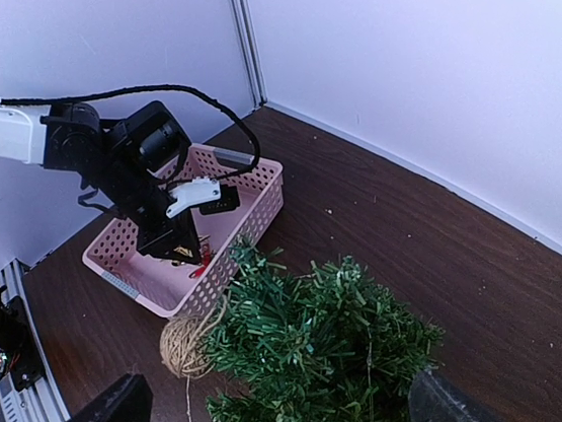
How much is the distance from pixel <446, 284> to pixel <0, 393>? Measure in cm. Answer in a sentence.
The estimated distance from pixel <0, 393> to pixel <446, 284> is 74.3 centimetres.
camera to pixel <473, 200> distance pls
Measure in cm. Answer in a sentence.
Pixel <473, 200> appears at a camera distance of 54.2 centimetres.
How far from the camera would you say pixel <446, 284> is? Measure in cm. Answer in a sentence.
Pixel <446, 284> lies at roughly 44.7 centimetres from the camera.
Of the two, pixel <442, 23> and pixel <417, 208>, which is closest to the camera? Answer in a sentence.
In the depth comparison of pixel <442, 23> and pixel <417, 208>, the closer one is pixel <442, 23>.
Checking: how far is pixel <0, 393> from my camera right now? Measure in cm. Answer in a sentence.
From the viewpoint of this photo, pixel <0, 393> is 38.8 centimetres away.
